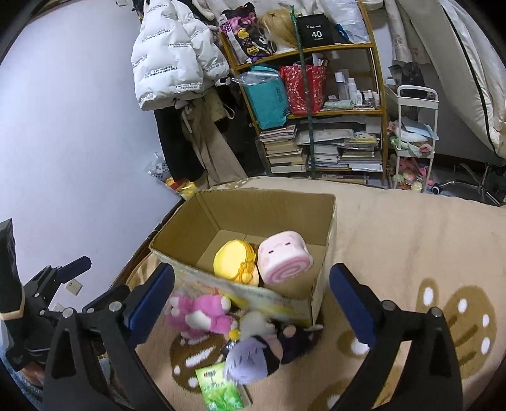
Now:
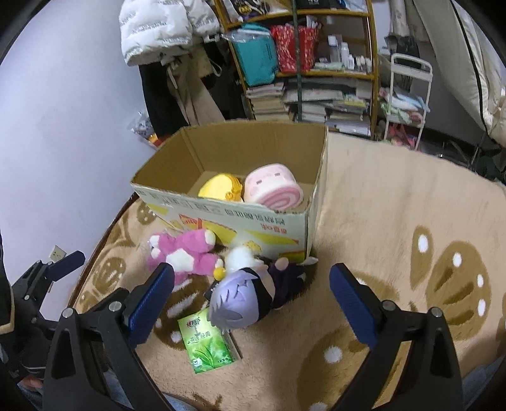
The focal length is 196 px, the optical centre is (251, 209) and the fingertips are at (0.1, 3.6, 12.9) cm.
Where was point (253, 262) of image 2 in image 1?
[264, 328]
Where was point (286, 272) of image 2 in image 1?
[293, 337]
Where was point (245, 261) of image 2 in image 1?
[257, 326]
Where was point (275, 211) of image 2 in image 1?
[283, 295]
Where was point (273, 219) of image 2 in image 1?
[280, 300]
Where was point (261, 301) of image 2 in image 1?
[269, 363]
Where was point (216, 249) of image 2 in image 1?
[231, 311]
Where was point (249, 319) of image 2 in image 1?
[260, 375]
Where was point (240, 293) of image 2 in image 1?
[251, 358]
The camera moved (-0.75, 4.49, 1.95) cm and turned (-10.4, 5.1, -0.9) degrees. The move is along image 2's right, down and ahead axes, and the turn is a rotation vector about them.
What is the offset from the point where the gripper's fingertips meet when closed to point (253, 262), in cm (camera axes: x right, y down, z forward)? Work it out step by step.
In image 1: (264, 328)
Lens distortion: too large to triangulate
Estimated depth ~ 20.8 cm
Right of the camera = (x - centre x) * depth / focal length = (253 - 251) * 20.8 / 196 = 0.2 cm
Down from the camera = (y - centre y) * depth / focal length = (262 - 209) * 20.8 / 196 = 5.6 cm
Offset = (right, down, depth) - fingertips = (0.2, 5.6, 20.8) - (0.1, 3.6, 12.9) = (0.1, 2.0, 7.9) cm
If I closed now, would that point be between the fingertips? no
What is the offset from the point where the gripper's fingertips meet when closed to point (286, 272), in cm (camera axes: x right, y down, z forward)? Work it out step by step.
In image 1: (293, 337)
Lens distortion: too large to triangulate
Estimated depth ~ 18.9 cm
Right of the camera ~ 3.5 cm
Down from the camera ~ 6.3 cm
Offset = (right, down, depth) - fingertips = (3.5, 6.3, 18.9) - (0.1, 3.6, 12.9) = (3.4, 2.7, 6.0) cm
If I closed now, would that point be between the fingertips? no
